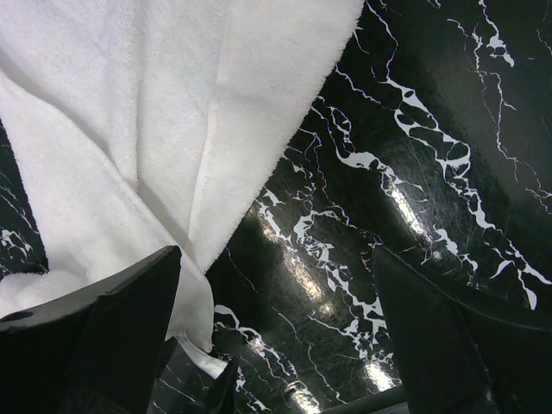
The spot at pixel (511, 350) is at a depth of 6.2 cm.
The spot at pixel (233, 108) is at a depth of 29.7 cm.
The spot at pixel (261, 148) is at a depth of 30.4 cm.
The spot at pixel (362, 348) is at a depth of 35.4 cm.
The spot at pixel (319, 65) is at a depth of 27.2 cm.
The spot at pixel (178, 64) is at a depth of 29.4 cm.
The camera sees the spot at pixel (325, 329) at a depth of 35.6 cm.
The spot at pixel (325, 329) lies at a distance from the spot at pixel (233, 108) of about 24.1 cm.
